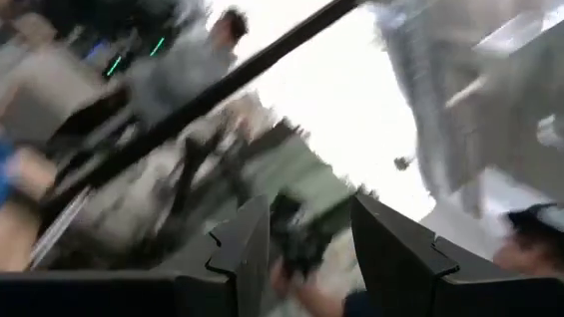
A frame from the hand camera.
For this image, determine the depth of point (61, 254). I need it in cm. about 73.1 cm
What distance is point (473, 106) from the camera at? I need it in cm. about 250.6 cm
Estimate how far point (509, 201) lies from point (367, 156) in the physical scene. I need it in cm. about 136.3 cm
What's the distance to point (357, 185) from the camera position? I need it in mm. about 2592 mm
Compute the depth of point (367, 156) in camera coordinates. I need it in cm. about 343.1 cm
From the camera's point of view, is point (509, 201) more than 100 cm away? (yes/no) yes
